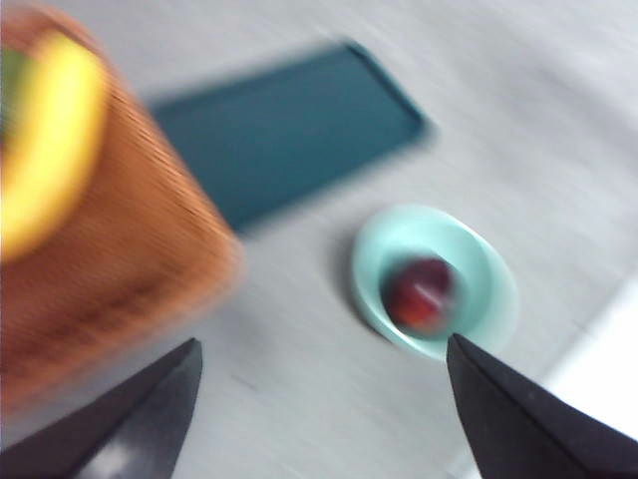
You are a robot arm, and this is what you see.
Swiping the plum located at (421,293) away from the gripper: right or left, from the camera's view?
1. right
2. left
Answer: 1
After mirroring the image left-to-right, is the plum located at (421,293) on the left or right side?
1. right
2. left
Answer: 2
